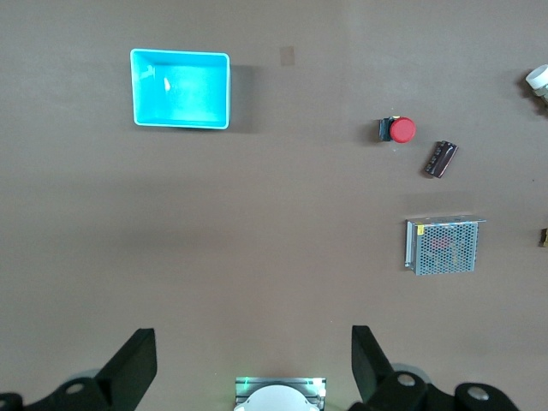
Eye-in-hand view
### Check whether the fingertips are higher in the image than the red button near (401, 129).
No

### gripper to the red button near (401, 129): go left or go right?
Right

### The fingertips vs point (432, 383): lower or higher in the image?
Higher

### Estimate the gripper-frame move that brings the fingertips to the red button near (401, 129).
Right: 19.9 cm; up: 15.3 cm; forward: 35.5 cm

